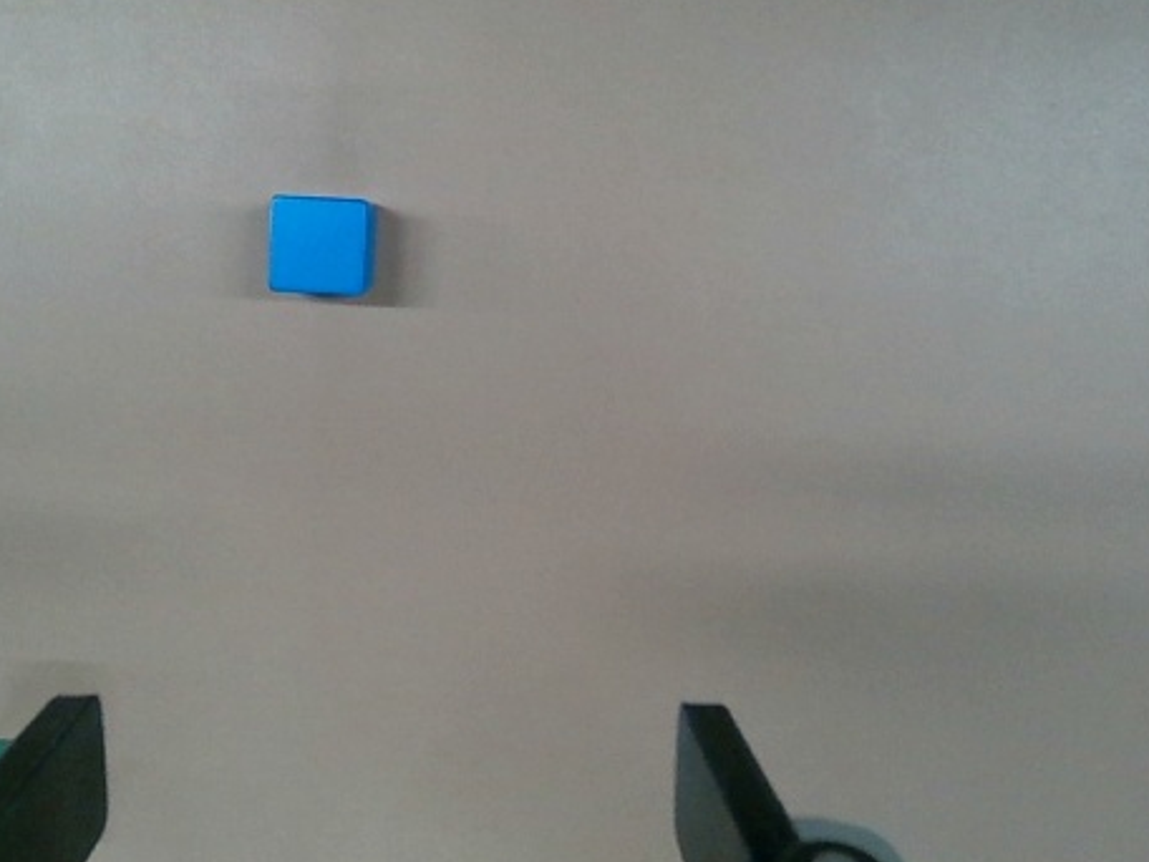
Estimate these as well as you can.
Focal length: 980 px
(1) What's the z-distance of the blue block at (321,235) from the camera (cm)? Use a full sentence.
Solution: From the viewpoint of this photo, the blue block at (321,235) is 49.2 cm away.
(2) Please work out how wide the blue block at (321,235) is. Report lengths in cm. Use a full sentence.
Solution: The physical width of the blue block at (321,235) comes out to 5.2 cm.
